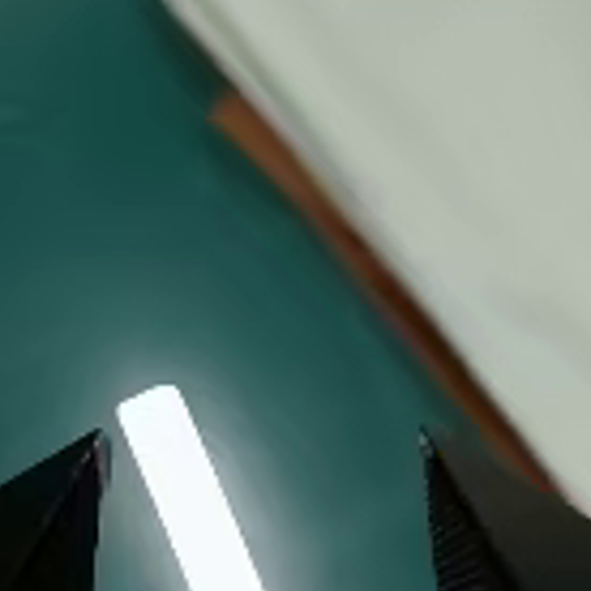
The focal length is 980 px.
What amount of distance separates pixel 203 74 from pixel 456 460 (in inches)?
11.06

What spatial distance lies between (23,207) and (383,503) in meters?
0.19

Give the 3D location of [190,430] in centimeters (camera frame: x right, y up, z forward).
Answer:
(-4.3, -5.5, 39.6)

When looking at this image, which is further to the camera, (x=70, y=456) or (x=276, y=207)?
(x=276, y=207)

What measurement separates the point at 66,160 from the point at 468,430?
196 millimetres

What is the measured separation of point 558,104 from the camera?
1.296 feet

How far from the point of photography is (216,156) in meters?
0.40

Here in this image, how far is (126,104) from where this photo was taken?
0.40m

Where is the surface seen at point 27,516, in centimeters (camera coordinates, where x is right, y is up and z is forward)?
(-3.6, -2.9, 12.8)

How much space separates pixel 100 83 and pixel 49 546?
302mm

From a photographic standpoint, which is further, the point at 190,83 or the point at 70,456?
the point at 190,83

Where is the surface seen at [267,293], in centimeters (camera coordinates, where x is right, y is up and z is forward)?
(-1.1, 0.1, 39.7)

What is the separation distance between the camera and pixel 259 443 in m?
0.40

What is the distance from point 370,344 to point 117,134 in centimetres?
13.5

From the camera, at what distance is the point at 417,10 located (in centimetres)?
39.7

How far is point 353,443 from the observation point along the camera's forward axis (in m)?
0.39

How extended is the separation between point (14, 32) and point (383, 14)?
15.3 centimetres

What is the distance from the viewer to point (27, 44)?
407mm

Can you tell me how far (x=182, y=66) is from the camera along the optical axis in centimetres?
40.2

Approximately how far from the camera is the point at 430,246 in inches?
14.93

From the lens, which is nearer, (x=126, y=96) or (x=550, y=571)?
(x=550, y=571)
